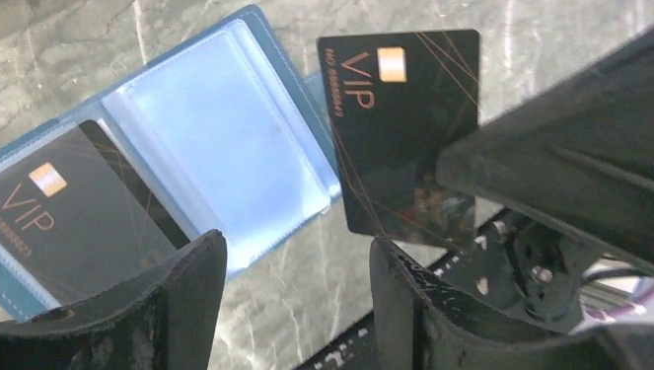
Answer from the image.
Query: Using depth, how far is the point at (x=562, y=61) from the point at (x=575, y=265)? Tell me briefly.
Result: Best guess: 0.146 metres.
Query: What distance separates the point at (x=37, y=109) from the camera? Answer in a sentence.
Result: Its depth is about 0.166 metres.
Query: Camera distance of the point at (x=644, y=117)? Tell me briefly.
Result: 0.108 metres, roughly.
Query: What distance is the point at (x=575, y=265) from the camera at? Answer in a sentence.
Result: It's about 0.312 metres away.
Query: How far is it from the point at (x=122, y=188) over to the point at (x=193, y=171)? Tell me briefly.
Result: Roughly 0.031 metres.
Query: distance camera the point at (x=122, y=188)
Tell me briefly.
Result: Around 0.179 metres.
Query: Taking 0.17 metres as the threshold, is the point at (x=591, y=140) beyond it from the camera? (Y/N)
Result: N.
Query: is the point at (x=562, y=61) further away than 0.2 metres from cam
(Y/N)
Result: Y.
